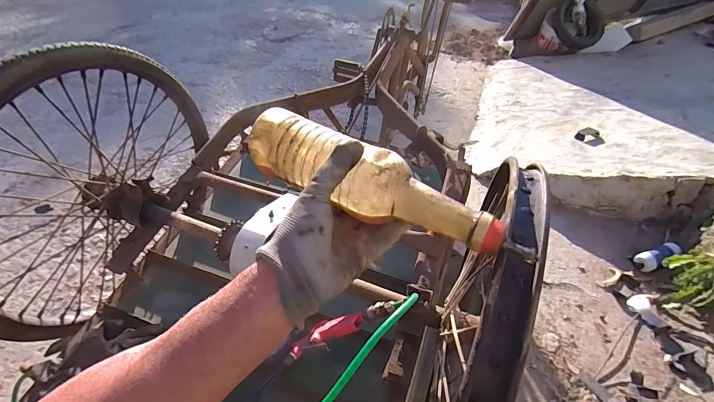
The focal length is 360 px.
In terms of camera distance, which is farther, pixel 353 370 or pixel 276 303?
pixel 353 370

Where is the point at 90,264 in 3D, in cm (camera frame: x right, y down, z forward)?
(-55.6, 13.2, 76.1)

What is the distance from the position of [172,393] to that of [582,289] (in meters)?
1.25

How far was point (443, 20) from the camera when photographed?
5.611ft

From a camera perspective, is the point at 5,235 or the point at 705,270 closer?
the point at 5,235

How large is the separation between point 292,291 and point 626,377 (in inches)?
40.97

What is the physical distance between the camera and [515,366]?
289mm

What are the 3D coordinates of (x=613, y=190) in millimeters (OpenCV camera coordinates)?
(1016, -41, 1441)

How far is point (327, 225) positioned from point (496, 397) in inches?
7.68

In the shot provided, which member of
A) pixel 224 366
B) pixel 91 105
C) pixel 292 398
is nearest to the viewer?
pixel 224 366

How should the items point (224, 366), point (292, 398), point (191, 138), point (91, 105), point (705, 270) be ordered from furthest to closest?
point (705, 270), point (191, 138), point (91, 105), point (292, 398), point (224, 366)

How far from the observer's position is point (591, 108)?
214.0cm

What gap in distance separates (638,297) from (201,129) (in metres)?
1.38

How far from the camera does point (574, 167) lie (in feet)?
5.10

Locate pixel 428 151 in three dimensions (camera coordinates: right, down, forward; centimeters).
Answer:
(16.2, -11.1, 82.0)

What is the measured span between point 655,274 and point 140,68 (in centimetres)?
159.2

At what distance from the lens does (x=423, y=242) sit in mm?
670

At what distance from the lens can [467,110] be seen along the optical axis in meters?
2.43

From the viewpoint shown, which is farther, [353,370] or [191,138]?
[191,138]

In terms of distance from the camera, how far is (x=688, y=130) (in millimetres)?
1775

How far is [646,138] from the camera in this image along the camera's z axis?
1720 millimetres

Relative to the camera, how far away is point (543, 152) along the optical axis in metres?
1.72

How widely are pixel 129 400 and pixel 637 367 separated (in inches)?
46.42
